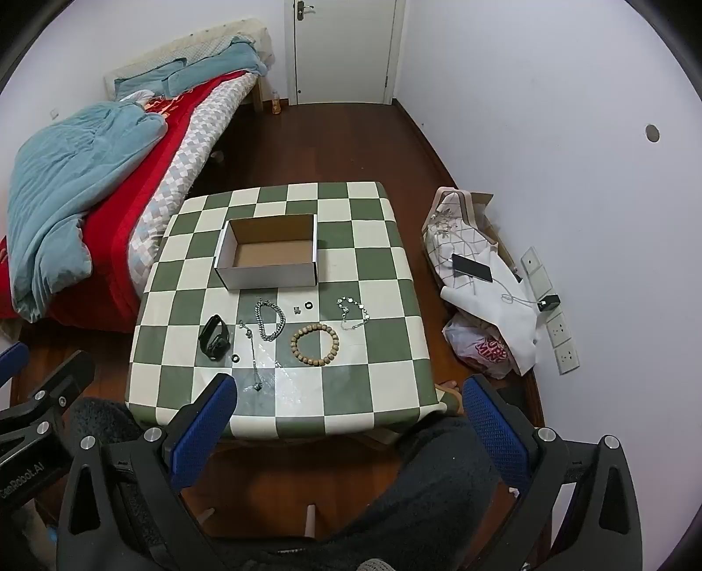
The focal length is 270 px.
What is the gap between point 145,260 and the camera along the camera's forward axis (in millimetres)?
517

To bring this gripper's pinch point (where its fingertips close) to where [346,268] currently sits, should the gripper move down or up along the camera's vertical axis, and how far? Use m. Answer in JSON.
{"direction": "up", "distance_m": 0.095}

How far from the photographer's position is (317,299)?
0.480 meters

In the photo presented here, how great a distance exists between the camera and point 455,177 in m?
1.259

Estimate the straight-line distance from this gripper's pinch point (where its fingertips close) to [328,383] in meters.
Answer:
0.295

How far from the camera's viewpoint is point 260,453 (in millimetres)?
691

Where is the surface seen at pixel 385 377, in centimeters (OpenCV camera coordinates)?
(5.7, 12.6, 41.5)

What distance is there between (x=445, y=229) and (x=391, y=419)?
2.407ft

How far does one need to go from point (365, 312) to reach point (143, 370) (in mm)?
434

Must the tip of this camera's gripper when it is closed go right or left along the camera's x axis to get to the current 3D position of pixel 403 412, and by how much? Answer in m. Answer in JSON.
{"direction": "right", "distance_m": 0.084}

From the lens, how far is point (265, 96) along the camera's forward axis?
1784mm

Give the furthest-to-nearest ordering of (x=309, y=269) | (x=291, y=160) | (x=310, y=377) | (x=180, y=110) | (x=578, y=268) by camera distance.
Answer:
(x=291, y=160) > (x=180, y=110) > (x=578, y=268) > (x=309, y=269) > (x=310, y=377)

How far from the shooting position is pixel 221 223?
56.5cm

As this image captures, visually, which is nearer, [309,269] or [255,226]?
[309,269]

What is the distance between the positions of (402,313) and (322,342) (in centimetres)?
14.9

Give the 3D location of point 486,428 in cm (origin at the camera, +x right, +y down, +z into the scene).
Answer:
(5.0, 4.7, 8.1)

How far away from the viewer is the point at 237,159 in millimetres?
1440

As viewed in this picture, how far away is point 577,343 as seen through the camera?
0.579 m

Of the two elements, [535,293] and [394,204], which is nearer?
[535,293]

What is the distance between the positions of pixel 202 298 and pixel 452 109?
1465 mm

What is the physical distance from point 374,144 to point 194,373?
1693 mm

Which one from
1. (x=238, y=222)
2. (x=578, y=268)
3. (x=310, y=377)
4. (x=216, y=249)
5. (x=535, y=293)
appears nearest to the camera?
(x=310, y=377)

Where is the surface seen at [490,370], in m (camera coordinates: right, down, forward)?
(0.470, 0.237, 0.791)

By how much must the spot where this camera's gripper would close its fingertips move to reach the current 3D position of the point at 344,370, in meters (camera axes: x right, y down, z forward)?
(-0.009, 0.076, 0.290)

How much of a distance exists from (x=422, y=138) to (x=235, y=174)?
4.033 feet

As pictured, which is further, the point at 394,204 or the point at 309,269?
the point at 394,204

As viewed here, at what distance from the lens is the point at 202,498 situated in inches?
23.06
